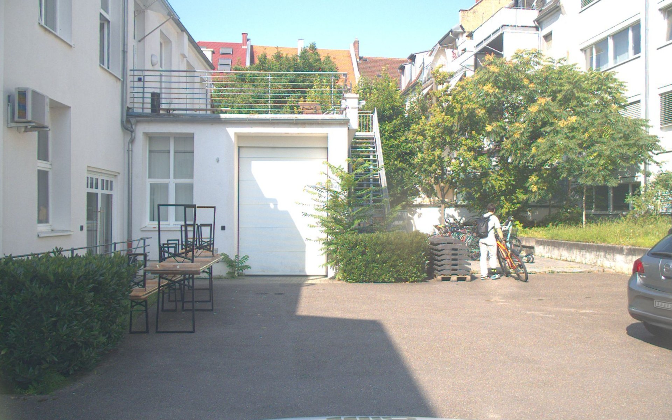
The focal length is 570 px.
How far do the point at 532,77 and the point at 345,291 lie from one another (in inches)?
561

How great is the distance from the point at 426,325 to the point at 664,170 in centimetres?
1724

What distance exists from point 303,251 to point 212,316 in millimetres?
7243

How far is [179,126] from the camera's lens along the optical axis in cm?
1469

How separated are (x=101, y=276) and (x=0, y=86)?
17.2ft

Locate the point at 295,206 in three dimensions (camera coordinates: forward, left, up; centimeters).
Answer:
(1547, 125, 0)

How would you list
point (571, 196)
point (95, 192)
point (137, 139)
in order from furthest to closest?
point (571, 196) → point (137, 139) → point (95, 192)

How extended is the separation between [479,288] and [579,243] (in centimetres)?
631

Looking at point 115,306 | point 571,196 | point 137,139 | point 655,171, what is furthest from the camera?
point 571,196

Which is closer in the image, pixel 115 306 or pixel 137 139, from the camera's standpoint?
pixel 115 306

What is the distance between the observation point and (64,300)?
4770mm

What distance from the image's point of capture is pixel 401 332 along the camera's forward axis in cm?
725

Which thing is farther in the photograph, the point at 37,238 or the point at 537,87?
the point at 537,87

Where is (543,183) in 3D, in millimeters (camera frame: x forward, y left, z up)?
(21052, -7529, 819)

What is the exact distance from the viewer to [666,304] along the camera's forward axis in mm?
6456

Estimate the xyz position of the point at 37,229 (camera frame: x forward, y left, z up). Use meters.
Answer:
(10.01, 5.39, -0.39)

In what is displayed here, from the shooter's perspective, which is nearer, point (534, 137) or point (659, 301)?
point (659, 301)

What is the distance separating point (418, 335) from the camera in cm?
731

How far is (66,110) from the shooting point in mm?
11374

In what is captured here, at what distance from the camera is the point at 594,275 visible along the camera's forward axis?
1415cm

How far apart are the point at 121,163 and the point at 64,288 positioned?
10.2 metres

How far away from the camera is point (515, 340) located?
6943mm

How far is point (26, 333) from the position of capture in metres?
4.63
